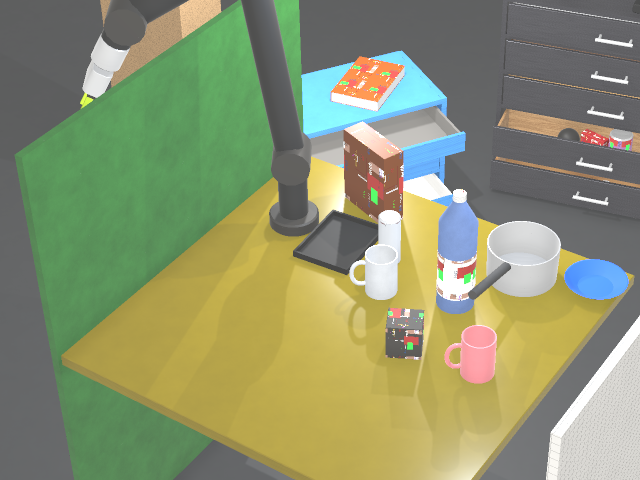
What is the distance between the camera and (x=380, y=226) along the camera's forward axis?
343.6 centimetres

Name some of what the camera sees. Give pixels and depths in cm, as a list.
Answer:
- mug [475, 354]: 312.2 cm
- pot [520, 260]: 349.8 cm

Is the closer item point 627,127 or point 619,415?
point 619,415

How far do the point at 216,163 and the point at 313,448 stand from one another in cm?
84.0

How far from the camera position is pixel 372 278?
3.370 m

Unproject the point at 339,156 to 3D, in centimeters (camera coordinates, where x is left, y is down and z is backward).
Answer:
(-5.9, -25.3, -443.1)

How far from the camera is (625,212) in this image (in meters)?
4.723

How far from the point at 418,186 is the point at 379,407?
1.709 m

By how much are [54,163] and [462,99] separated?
2.567m

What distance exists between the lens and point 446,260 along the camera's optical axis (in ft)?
10.729

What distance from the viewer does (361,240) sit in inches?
140.79

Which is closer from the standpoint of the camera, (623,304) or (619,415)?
(619,415)

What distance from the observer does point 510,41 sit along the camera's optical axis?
4.633 meters

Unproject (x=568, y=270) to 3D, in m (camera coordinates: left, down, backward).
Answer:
(-0.583, 0.072, -3.433)

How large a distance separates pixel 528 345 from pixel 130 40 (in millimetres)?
1122

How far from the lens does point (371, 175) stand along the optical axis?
3.570m

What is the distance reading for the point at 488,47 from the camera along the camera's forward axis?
5.623 m

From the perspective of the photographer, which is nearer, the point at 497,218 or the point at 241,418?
the point at 241,418
